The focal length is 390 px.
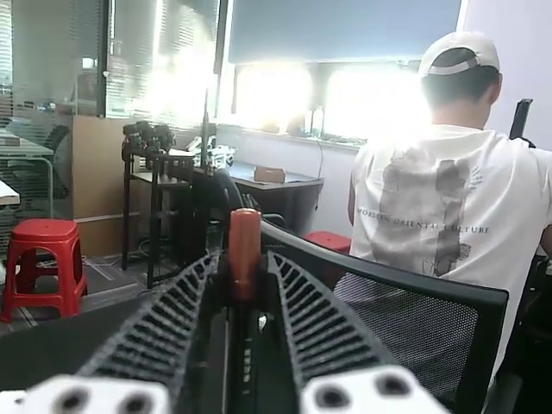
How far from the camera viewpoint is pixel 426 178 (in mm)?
760

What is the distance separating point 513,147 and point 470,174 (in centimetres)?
9.5

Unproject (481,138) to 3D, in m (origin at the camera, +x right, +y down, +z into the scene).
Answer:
(0.375, -0.130, 0.739)

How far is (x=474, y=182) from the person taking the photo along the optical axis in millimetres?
720

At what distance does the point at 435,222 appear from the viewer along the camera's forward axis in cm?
75.0

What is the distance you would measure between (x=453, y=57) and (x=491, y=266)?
419 millimetres

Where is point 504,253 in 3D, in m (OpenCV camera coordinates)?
(0.400, 0.083, 0.710)

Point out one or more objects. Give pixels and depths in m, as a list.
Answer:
- red cap [244, 246]: 0.130 m

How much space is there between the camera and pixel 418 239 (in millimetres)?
770

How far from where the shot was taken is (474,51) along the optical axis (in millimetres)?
772

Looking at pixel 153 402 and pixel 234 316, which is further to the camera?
pixel 234 316

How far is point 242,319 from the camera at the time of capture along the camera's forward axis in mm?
132

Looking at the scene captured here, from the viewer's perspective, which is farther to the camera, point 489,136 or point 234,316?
point 489,136

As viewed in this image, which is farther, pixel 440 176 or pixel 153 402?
pixel 440 176

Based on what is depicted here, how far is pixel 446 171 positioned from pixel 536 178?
15.1 centimetres

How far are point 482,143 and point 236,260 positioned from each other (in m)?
0.73

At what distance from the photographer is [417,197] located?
0.77m

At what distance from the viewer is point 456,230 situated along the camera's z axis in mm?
729
